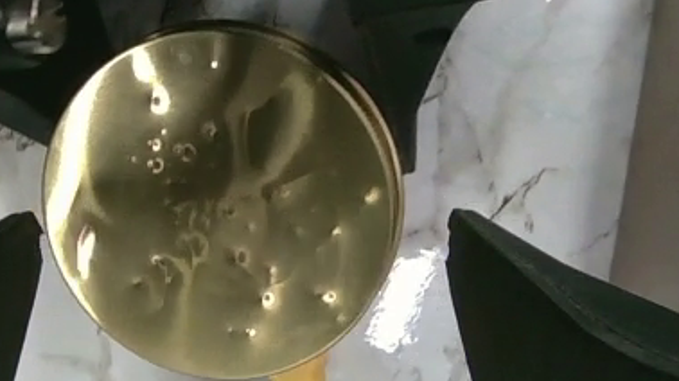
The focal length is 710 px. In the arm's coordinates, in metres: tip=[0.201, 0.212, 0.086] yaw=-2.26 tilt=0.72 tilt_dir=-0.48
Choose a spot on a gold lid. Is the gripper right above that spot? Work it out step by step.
Gold lid: pixel (225, 186)
Going straight down, the gripper lands at: (249, 217)
Gap right in the picture ~ -0.006 m
Gap up in the picture ~ 0.007 m
Picture right, in the arm's axes = (cos(yaw), sin(yaw)) = (cos(-2.26), sin(-2.26)) = (-0.636, -0.772)
Picture up, in the arm's axes = (-sin(yaw), cos(yaw)) = (0.772, -0.636)
Move = gap right * picture right + gap up * picture up = -0.006 * (-0.636, -0.772) + 0.007 * (0.772, -0.636) = (0.009, 0.000) m
Target = tip + move = (0.201, 0.212) + (0.009, 0.000) = (0.210, 0.212) m
Distance to move = sqrt(0.009**2 + 0.000**2) = 0.009 m
Lined up (within 0.02 m)? 0.009 < 0.02, so yes
